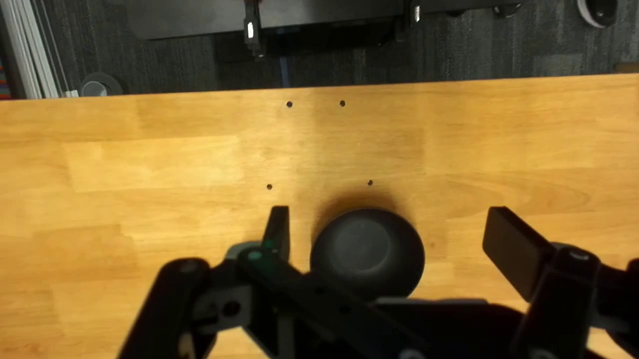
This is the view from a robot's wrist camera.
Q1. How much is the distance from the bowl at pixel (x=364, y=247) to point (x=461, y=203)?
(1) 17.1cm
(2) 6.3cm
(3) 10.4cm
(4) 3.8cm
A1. (1) 17.1cm

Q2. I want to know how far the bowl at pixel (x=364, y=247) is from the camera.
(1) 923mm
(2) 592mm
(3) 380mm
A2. (2) 592mm

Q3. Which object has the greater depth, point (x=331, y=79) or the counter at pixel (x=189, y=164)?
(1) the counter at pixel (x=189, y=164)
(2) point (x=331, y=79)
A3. (2) point (x=331, y=79)

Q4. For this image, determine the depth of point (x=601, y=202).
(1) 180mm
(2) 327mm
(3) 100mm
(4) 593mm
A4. (4) 593mm

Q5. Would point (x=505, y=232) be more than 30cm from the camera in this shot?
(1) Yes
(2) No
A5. (2) No

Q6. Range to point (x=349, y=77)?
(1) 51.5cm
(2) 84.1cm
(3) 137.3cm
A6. (3) 137.3cm

